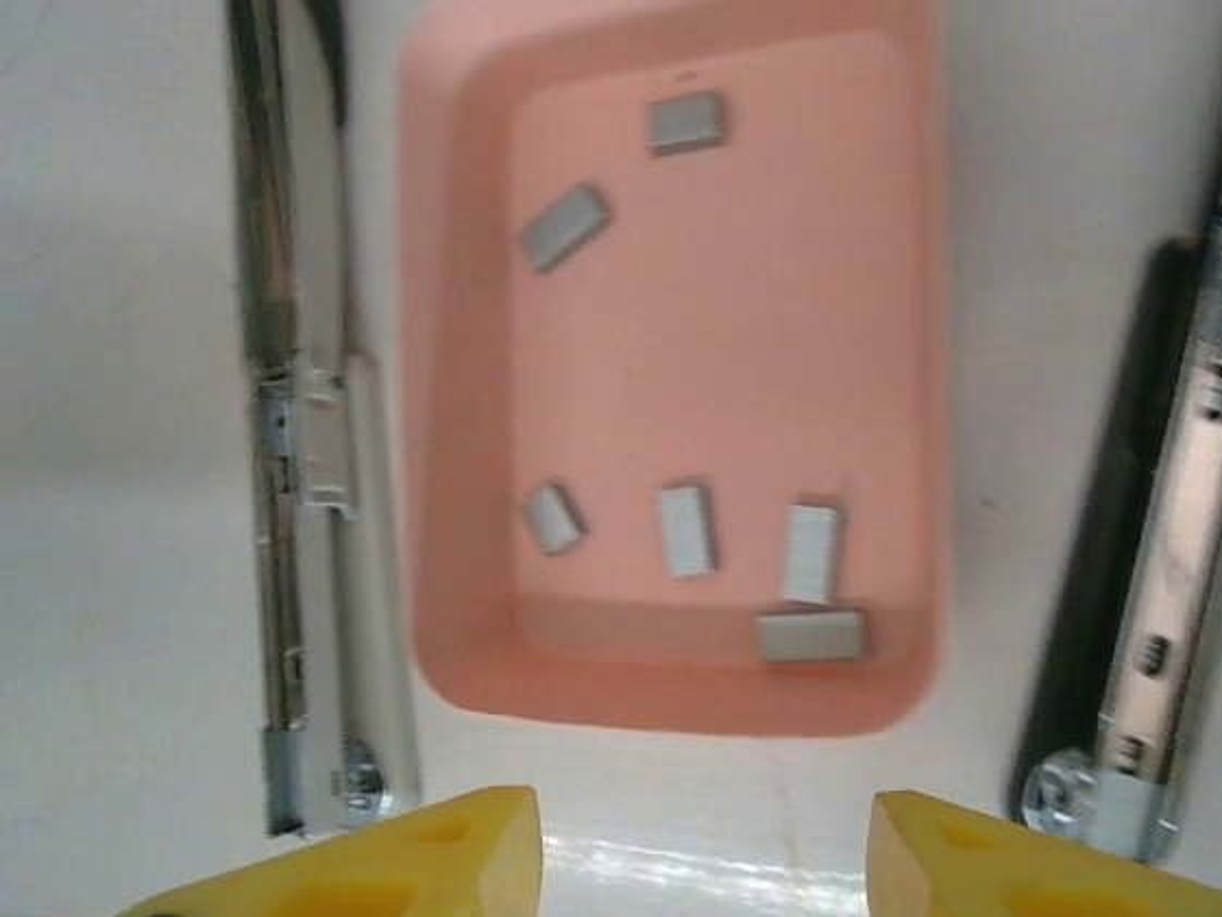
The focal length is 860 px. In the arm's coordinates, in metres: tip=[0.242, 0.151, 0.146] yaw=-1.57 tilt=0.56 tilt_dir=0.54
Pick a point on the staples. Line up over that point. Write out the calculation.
Staples: pixel (687, 530)
Where the gripper would land: (859, 658)
Offset right in the picture: about -0.046 m
Offset up in the picture: about 0.032 m
Picture right, in the arm's axes = (cos(yaw), sin(yaw)) = (cos(-1.57), sin(-1.57)) = (0.001, -1.000)
Picture up, in the arm's axes = (-sin(yaw), cos(yaw)) = (1.000, 0.001)
Move = offset right * picture right + offset up * picture up = -0.046 * (0.001, -1.000) + 0.032 * (1.000, 0.001) = (0.032, 0.046) m
Target = tip + move = (0.242, 0.151) + (0.032, 0.046) = (0.274, 0.197) m
Distance to move = sqrt(0.032^2 + 0.046^2) = 0.056 m
Lined up before moving (within 0.02 m)? 0.056 >= 0.02, so no
